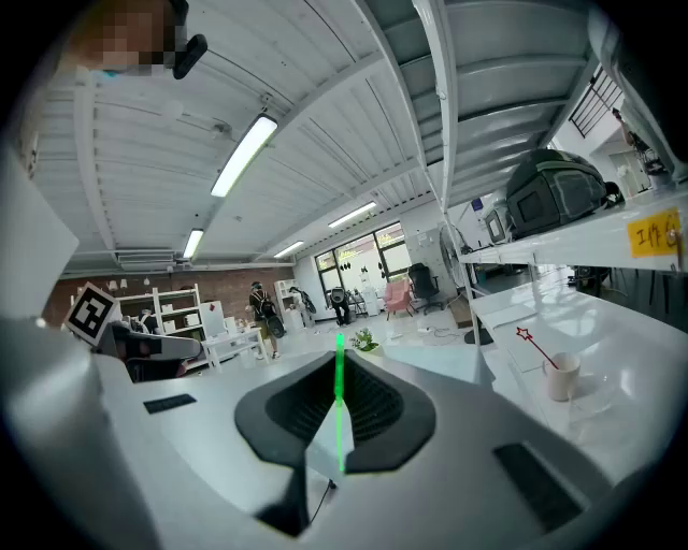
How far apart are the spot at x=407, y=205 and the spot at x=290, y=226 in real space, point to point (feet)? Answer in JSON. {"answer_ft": 10.6}
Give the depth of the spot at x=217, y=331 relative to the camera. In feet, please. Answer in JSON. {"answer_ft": 10.7}
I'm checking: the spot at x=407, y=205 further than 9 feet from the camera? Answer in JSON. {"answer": true}
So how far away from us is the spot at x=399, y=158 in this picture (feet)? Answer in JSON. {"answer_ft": 7.9}
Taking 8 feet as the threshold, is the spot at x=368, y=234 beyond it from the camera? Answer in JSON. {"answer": true}
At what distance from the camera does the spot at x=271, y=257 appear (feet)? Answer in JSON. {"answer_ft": 16.7}
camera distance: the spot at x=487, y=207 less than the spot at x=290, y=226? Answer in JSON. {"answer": true}
